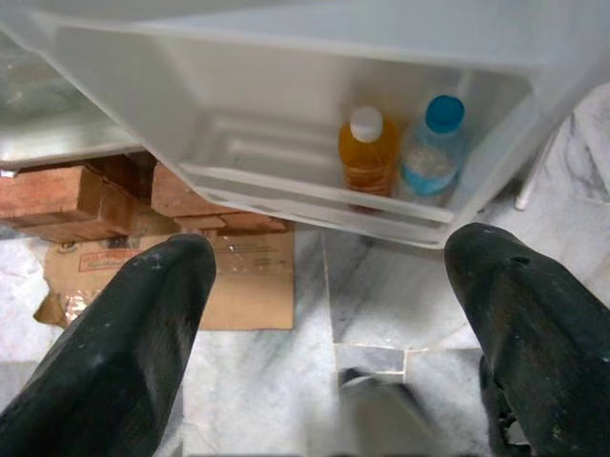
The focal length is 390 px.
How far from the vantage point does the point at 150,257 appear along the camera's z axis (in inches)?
3.02

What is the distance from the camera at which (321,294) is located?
767 mm

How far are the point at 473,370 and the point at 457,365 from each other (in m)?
0.027

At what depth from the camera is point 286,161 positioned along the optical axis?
52.2 cm

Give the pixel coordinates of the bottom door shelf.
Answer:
(315,191)

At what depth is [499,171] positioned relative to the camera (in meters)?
0.329

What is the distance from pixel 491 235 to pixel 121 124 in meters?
0.367

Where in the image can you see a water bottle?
(432, 152)

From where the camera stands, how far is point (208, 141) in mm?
501

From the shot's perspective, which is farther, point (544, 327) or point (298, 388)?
point (298, 388)

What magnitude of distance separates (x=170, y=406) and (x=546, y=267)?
76mm

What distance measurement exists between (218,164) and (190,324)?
456mm

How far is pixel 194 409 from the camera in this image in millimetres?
743

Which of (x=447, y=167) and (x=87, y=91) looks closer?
(x=87, y=91)

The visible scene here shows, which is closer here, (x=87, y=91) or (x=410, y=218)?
(x=87, y=91)

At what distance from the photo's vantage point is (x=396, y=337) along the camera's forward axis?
2.369ft

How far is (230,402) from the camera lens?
737 mm

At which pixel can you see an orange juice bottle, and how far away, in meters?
(367, 152), 0.414 meters

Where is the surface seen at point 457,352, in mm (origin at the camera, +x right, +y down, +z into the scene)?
(268, 224, 698)

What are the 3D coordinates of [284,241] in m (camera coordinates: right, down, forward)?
(-0.048, 0.027, 0.804)
